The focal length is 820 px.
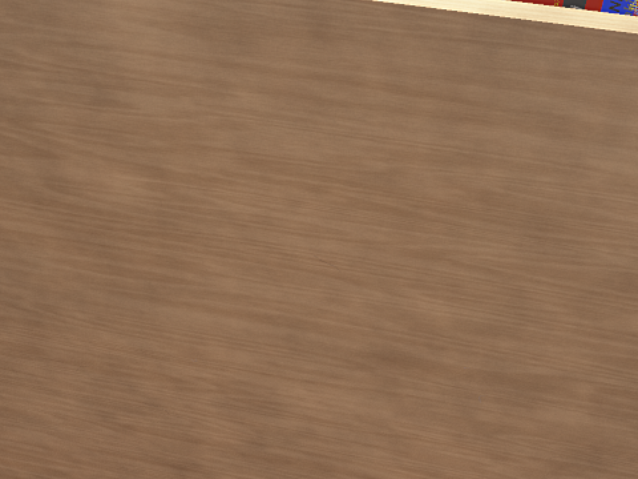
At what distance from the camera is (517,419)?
59.9 cm

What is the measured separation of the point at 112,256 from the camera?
0.582 m

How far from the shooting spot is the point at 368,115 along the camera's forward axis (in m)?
0.460

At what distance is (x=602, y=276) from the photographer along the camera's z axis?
496mm

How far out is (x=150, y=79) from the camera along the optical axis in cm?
47.7

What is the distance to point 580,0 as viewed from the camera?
2.595ft

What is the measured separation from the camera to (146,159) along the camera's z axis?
51.7 cm

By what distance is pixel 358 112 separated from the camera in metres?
0.460
